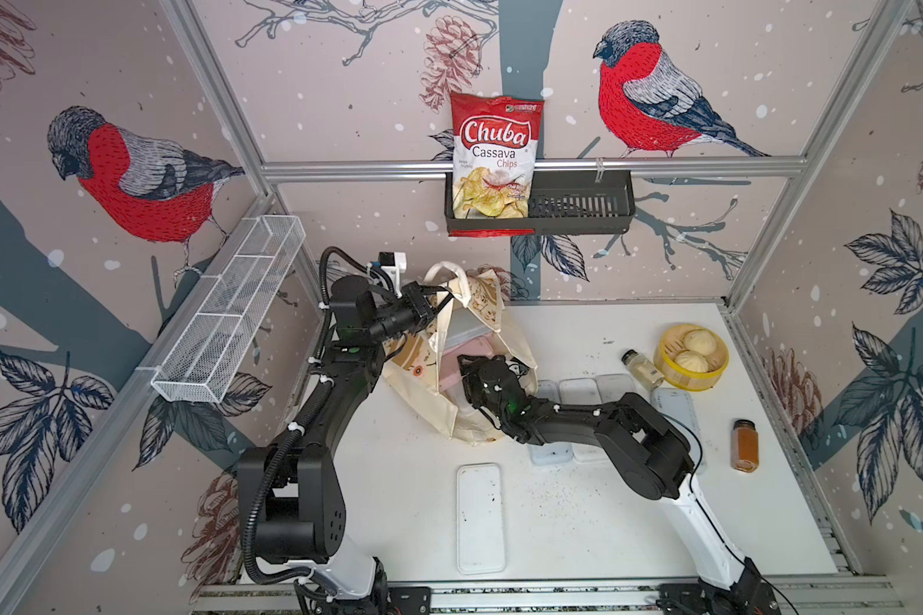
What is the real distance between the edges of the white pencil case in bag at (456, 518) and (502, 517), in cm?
8.9
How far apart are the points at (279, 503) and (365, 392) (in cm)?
19.0
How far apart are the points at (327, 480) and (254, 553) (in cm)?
10.8
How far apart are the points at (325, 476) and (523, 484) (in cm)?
51.9
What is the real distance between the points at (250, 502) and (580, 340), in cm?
85.5
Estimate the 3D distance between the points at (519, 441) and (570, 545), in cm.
23.7
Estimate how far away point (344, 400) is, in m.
0.565
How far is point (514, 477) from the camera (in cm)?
90.7
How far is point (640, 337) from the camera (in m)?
1.145
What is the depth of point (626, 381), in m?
1.044
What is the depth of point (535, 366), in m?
0.883
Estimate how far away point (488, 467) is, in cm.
89.5
